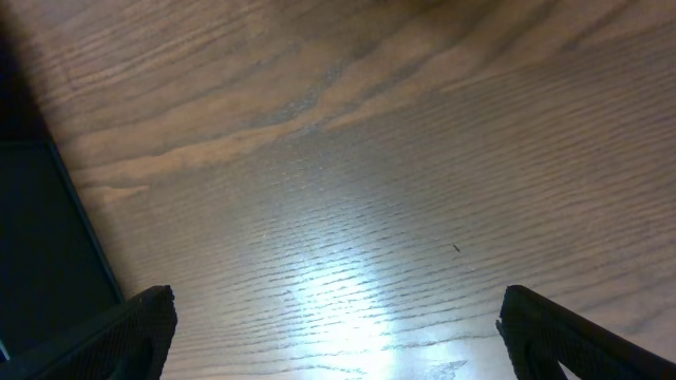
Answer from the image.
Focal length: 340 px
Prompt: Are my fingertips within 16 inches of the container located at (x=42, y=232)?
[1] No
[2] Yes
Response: [2] Yes

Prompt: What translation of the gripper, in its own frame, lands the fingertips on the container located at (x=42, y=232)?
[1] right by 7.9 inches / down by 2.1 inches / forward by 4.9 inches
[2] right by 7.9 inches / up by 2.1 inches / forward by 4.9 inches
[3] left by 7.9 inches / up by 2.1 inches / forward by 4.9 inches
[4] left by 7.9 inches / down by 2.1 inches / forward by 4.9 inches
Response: [4] left by 7.9 inches / down by 2.1 inches / forward by 4.9 inches

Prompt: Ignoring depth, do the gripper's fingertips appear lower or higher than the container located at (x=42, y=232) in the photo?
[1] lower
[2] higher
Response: [1] lower

